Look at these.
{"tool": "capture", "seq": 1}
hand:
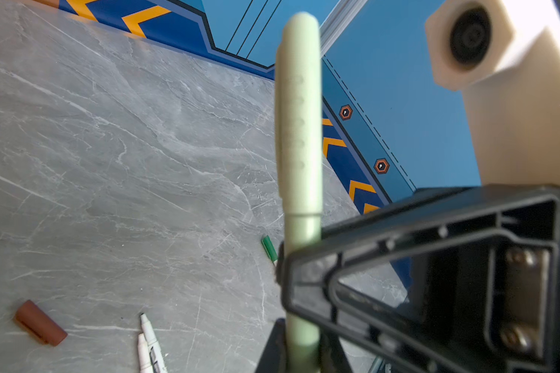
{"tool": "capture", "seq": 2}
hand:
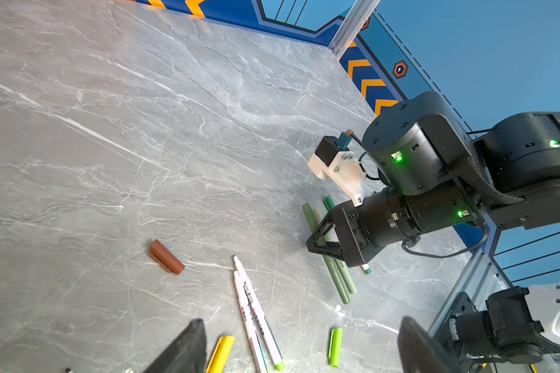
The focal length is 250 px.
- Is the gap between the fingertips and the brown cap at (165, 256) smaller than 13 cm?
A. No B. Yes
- A.
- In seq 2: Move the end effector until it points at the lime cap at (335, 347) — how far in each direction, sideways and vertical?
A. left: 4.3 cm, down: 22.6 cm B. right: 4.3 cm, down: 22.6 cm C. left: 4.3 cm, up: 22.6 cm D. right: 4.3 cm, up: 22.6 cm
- B.
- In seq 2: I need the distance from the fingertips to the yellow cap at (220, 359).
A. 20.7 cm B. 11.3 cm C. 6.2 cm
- A.
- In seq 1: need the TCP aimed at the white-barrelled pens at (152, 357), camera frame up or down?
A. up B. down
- B.
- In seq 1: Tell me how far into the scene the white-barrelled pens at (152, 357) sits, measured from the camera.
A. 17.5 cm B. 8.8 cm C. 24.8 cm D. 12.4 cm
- C.
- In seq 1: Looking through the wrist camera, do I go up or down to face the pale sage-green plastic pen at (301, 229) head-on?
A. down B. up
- B.
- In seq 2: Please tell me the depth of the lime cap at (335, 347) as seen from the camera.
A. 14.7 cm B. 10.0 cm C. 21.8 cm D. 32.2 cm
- D.
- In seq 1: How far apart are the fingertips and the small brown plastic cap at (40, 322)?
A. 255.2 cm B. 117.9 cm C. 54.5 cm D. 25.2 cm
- D.
